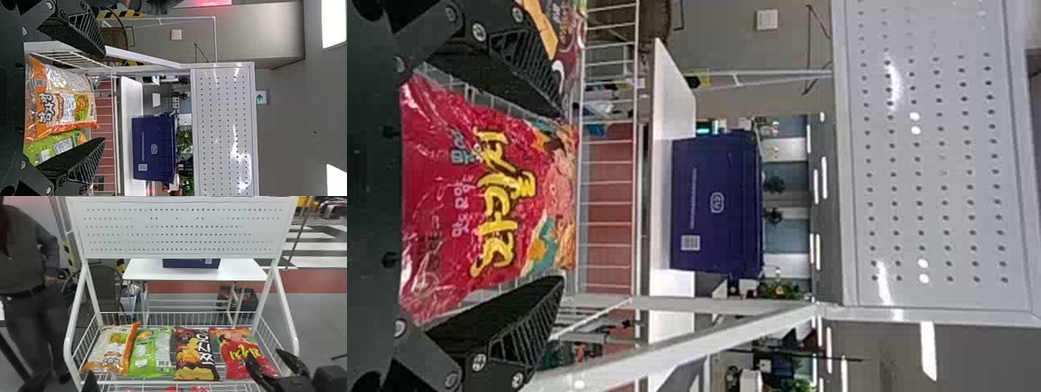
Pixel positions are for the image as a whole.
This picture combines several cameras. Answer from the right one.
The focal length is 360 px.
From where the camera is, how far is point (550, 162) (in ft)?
1.08

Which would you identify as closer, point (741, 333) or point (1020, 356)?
point (741, 333)

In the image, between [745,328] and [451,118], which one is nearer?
[451,118]

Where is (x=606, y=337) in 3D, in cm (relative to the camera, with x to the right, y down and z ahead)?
(-34.8, 53.6, 132.6)

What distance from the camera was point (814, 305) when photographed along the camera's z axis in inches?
15.09

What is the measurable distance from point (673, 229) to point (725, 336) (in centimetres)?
105.0

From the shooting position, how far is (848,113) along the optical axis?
40.4 cm

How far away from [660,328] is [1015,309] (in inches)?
39.47

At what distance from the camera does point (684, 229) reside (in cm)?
131.1

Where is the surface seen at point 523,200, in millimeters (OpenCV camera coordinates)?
(-145, 5, 291)

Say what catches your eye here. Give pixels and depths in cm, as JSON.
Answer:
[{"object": "red bag", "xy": [486, 200], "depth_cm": 25.8}]

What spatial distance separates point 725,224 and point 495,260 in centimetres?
102.5

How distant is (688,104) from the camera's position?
164.3cm

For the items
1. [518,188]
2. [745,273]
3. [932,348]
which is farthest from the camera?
[932,348]

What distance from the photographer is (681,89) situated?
61.29 inches

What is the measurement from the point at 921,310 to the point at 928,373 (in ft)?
13.01

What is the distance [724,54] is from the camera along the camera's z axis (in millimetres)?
2221

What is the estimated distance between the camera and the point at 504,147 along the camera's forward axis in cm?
28.1
